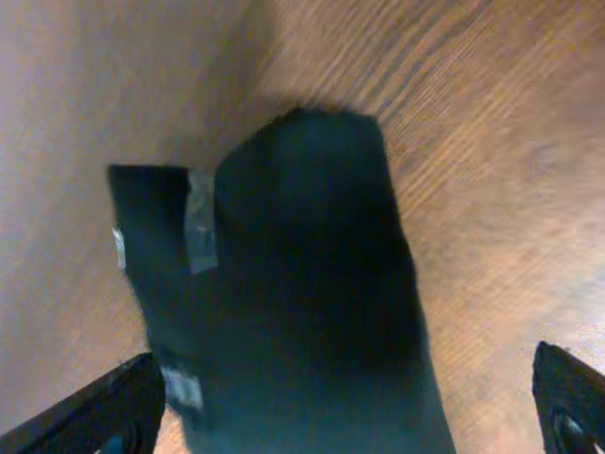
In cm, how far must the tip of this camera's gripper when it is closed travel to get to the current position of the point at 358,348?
5.9

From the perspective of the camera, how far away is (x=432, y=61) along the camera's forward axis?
0.168 meters

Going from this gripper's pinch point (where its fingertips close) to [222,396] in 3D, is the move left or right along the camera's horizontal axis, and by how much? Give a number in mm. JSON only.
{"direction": "left", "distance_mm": 37}

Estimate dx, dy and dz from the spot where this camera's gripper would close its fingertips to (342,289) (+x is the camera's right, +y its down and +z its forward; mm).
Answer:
(9, -11, 57)

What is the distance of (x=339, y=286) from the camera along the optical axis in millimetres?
152

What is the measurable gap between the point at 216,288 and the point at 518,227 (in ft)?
0.399

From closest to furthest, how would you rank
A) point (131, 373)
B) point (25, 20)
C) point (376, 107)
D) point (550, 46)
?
point (131, 373) → point (550, 46) → point (376, 107) → point (25, 20)

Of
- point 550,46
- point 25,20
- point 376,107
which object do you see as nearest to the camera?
point 550,46

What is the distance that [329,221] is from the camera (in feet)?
0.499

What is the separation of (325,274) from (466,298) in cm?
6.4

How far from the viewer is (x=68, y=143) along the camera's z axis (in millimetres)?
264

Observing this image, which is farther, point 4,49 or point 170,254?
point 4,49

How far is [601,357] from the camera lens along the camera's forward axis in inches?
5.84

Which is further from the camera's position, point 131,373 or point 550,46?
point 550,46

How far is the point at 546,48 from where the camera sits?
0.150 meters

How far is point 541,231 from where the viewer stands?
0.507 feet

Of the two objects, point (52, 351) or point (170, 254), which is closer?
point (170, 254)

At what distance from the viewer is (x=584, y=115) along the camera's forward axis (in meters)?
0.146

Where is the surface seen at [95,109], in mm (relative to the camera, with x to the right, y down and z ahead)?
(-123, -71, 252)

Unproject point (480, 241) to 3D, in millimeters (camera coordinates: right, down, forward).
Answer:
(74, 6, 164)

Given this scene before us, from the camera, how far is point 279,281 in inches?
5.97

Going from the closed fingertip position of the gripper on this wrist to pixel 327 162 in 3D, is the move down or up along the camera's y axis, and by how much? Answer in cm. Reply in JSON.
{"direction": "up", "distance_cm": 5.9}

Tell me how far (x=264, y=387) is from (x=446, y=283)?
8.6 centimetres

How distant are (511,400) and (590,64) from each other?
0.135 meters

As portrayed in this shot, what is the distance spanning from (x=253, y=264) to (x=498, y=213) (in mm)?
100

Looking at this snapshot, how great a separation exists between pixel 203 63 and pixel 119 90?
6.1 centimetres

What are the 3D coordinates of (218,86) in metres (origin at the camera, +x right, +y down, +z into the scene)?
(-0.043, -0.073, 0.214)
